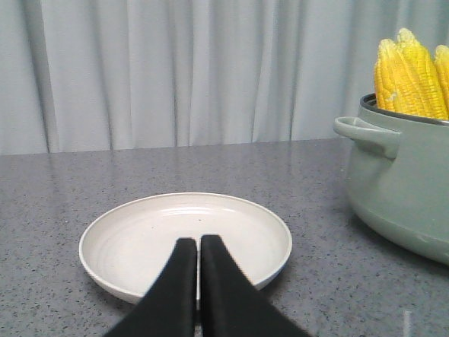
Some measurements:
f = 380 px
**Question:** As a diptych made by cutting this image in two, which panel omits the pot near (397, 184), left or right?
A) right
B) left
**Answer:** B

**Question:** As a diptych made by cutting this image in two, which panel shows the pot near (397, 184), left or right?
A) right
B) left
**Answer:** A

